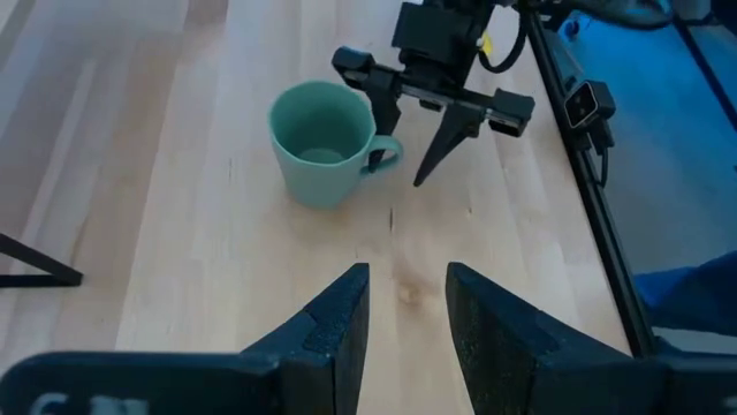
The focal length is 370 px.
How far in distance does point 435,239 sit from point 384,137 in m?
0.12

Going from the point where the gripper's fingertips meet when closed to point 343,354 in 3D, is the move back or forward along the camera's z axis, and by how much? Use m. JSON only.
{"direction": "back", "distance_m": 0.046}

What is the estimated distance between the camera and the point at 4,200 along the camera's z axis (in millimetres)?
333

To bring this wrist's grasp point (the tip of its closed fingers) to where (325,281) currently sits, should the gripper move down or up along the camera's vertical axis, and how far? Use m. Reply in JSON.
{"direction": "down", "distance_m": 0.047}

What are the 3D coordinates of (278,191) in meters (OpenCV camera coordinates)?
(-0.095, -0.020, 0.379)

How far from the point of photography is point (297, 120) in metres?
0.35

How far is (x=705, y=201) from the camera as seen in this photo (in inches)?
62.15

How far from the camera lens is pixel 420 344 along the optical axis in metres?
0.34

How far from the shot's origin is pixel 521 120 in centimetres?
30.4

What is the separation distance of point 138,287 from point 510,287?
347 millimetres

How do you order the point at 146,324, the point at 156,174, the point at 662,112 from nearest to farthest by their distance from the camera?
the point at 146,324 < the point at 156,174 < the point at 662,112

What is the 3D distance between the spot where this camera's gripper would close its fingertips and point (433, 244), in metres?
0.28

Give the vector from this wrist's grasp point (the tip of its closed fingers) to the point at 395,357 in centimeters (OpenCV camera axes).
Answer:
(1.1, 11.1, 22.0)

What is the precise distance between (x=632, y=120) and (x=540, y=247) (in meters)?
1.73

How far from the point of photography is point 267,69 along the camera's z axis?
0.44 m

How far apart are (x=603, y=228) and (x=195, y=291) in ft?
1.41

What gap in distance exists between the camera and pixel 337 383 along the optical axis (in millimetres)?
61

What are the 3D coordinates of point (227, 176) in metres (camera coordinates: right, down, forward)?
(-0.146, -0.035, 0.377)

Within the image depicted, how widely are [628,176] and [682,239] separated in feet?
1.03

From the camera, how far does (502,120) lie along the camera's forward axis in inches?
12.34

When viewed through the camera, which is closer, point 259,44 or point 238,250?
point 238,250

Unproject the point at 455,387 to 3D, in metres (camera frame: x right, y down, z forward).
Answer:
(0.074, 0.156, 0.327)

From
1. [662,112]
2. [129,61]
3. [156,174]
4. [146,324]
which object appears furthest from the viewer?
[662,112]

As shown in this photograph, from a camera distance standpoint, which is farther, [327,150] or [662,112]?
[662,112]

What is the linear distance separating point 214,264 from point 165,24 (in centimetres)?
31.4

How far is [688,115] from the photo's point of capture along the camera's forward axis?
1790 millimetres
